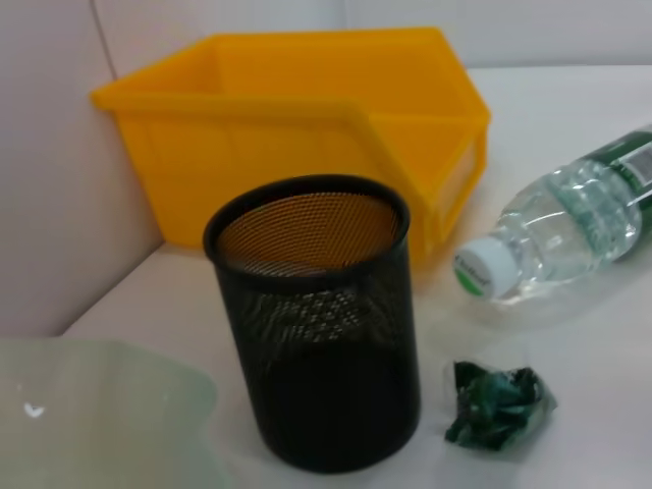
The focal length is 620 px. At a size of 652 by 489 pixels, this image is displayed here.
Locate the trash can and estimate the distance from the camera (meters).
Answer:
[305, 112], 0.330 meters

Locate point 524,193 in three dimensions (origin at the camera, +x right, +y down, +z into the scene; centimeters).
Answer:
(11.4, -3.0, 34.7)

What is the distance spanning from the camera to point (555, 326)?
32.7 centimetres

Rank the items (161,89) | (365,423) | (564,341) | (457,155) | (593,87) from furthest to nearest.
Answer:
(593,87)
(161,89)
(457,155)
(564,341)
(365,423)

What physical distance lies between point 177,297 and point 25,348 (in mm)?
120

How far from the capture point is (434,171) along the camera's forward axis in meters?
0.438

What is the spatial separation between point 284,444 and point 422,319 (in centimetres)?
11.6

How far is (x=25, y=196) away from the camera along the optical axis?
35.2 centimetres

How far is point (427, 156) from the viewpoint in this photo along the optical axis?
44.0 cm

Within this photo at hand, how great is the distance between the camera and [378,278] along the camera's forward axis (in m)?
0.227

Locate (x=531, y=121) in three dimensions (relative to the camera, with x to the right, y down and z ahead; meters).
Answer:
(0.192, -0.114, 0.565)

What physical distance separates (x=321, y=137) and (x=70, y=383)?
17.4 centimetres

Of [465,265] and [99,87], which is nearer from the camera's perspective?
[465,265]

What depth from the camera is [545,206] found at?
33.2cm

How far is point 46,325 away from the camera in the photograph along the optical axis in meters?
0.375

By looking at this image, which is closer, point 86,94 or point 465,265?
point 465,265

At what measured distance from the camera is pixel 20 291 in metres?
0.355

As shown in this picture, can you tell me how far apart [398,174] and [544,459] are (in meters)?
0.152
